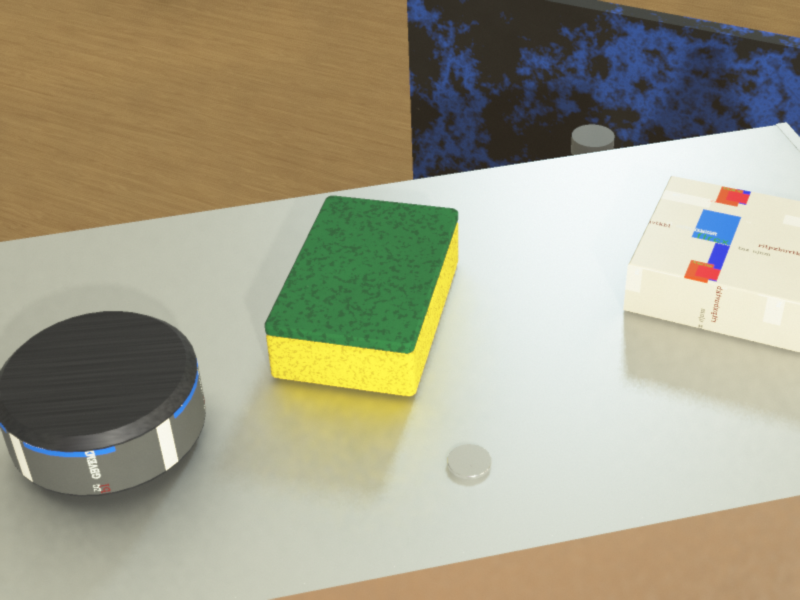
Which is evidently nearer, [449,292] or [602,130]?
[449,292]

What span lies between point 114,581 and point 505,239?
268 mm

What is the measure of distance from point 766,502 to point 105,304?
0.322 meters

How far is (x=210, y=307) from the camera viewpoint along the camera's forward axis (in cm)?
59.7

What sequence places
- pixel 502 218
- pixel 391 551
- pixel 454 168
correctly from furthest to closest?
pixel 454 168 → pixel 502 218 → pixel 391 551

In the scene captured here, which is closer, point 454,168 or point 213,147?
point 454,168

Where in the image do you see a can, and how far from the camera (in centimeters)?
(101, 403), 49.6 centimeters

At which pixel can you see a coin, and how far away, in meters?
[469, 461], 0.509 meters

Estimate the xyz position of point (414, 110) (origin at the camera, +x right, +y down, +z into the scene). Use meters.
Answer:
(0.016, -0.209, 1.352)

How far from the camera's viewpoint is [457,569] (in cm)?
47.4

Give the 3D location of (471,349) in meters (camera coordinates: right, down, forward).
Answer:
(0.033, 0.023, 0.566)

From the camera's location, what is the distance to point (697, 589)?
1.698ft

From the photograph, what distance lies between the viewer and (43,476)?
49.7cm

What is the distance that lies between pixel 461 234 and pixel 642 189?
10.6 cm

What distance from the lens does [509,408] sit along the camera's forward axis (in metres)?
0.535

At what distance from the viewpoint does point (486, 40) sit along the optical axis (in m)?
1.254

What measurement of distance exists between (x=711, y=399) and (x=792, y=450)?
0.042 meters

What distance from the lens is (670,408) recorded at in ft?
1.745

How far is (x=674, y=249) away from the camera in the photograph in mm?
573
